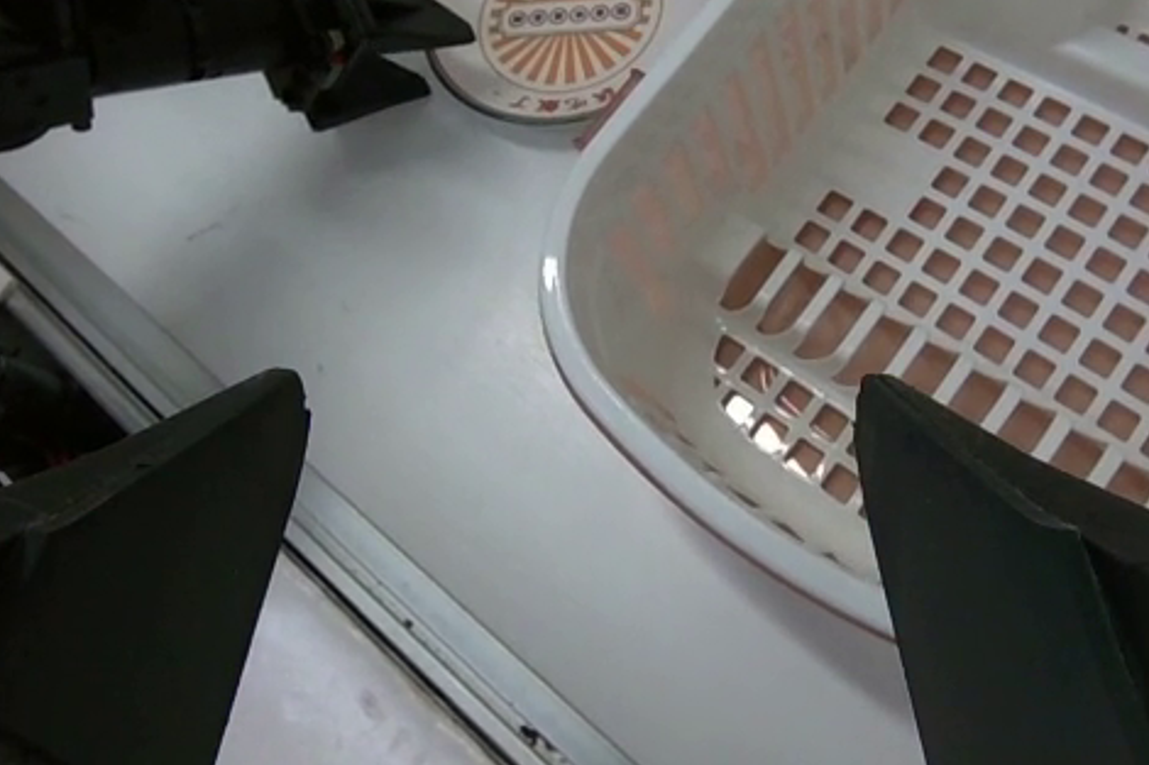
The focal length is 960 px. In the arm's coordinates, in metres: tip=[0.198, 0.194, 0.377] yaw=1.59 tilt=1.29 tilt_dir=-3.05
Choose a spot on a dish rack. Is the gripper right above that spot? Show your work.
Dish rack: pixel (1013, 130)
Spot straight below the gripper: (740, 554)
Offset right in the picture ≈ 0.140 m
Offset up in the picture ≈ 0.235 m
Picture right, in the arm's axes = (cos(yaw), sin(yaw)) = (cos(1.59), sin(1.59)) = (-0.019, 1.000)
Picture up, in the arm's axes = (-sin(yaw), cos(yaw)) = (-1.000, -0.019)
Move = offset right × picture right + offset up × picture up = 0.140 × (-0.019, 1.000) + 0.235 × (-1.000, -0.019) = (-0.238, 0.136) m
New position = tip + move = (0.198, 0.194) + (-0.238, 0.136) = (-0.040, 0.330) m
Distance to move = √((-0.238)² + 0.136²) = 0.274 m
Lined up (within 0.02 m)? 0.274 ≥ 0.02, so no
